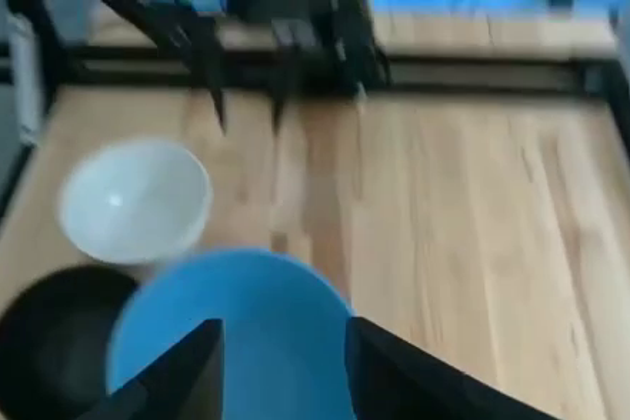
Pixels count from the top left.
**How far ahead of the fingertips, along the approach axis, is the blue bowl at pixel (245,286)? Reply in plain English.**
Around 19 centimetres forward.

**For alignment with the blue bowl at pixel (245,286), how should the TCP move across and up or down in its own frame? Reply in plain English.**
The alignment correction needed for the blue bowl at pixel (245,286) in gripper coordinates is 1 centimetre to the left and 7 centimetres down.

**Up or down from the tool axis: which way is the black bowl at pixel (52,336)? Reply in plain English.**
In the gripper's frame, the vertical direction toward the black bowl at pixel (52,336) is down.

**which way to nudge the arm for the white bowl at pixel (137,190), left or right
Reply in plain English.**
My answer: left.

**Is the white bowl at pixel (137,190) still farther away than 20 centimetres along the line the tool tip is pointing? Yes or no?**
Yes

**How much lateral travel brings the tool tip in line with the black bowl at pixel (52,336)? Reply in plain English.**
My estimate is 20 centimetres to the left.

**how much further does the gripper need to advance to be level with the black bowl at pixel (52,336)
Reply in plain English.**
Looks like 29 centimetres.

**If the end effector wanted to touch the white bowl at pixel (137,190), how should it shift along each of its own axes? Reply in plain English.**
Move the gripper 13 centimetres to the left, 6 centimetres down and 42 centimetres forward.

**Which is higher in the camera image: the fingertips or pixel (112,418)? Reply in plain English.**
The fingertips are higher in the camera image.

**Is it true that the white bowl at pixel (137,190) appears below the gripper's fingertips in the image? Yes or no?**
No.

